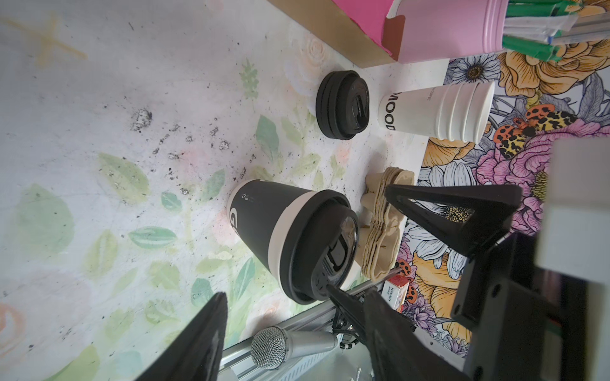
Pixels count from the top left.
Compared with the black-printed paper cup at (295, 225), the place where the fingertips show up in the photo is lower.
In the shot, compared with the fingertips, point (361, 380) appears lower.
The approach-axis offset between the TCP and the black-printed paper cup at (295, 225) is 0.061 m.
